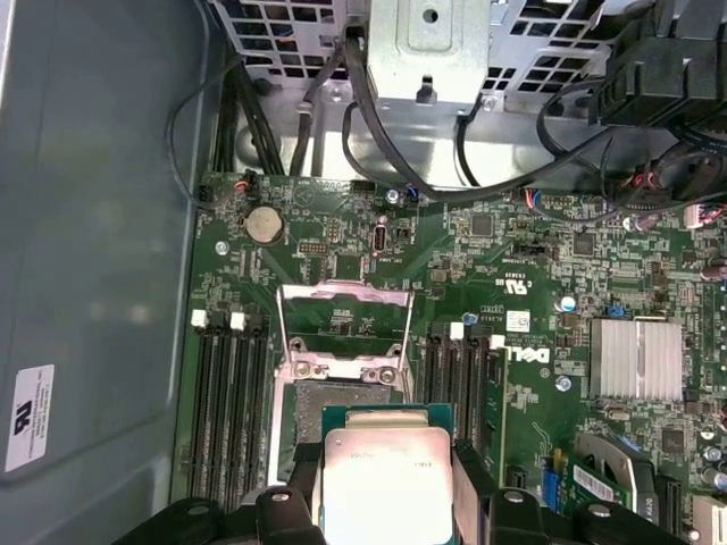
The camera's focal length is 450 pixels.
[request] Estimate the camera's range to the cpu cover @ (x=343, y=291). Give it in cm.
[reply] Around 24.3 cm.
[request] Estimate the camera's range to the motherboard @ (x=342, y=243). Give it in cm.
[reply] Around 25.6 cm.
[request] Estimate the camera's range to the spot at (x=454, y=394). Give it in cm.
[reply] Around 24.3 cm.
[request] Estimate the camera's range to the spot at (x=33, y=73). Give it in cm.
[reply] Around 12.6 cm.
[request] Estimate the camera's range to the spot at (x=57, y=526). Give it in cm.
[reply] Around 15.6 cm.
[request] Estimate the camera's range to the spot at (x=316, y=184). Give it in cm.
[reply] Around 25.9 cm.
